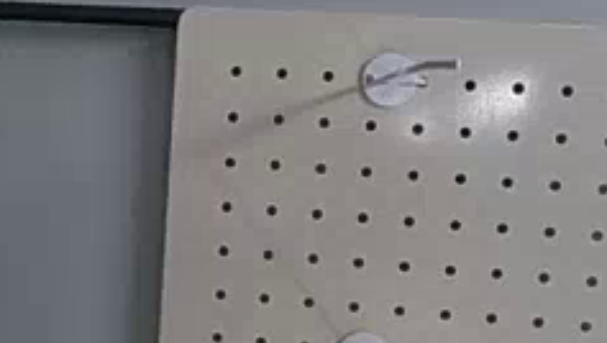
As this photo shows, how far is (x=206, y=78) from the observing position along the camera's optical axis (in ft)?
1.169

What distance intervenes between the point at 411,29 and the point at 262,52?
9.3 centimetres

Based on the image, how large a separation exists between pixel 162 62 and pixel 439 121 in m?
0.188

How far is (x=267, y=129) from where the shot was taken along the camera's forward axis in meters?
0.358

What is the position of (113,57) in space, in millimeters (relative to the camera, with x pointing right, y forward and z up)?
(-133, 381, 80)

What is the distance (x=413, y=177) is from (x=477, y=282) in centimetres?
7.8

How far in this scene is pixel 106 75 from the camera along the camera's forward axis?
38.1cm

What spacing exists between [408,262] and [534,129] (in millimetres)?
112

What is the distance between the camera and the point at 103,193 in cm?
38.3

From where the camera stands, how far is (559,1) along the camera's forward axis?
0.394 m

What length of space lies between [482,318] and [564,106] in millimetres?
141

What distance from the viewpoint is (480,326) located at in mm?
367

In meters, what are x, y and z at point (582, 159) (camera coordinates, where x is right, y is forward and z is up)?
(0.169, 0.369, 0.006)

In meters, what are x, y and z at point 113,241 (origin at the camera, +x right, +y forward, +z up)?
(-0.137, 0.384, -0.051)

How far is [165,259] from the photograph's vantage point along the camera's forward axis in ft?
1.171

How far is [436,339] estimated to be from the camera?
1.201 feet

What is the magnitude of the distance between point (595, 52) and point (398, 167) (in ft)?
0.445

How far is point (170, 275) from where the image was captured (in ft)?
1.171
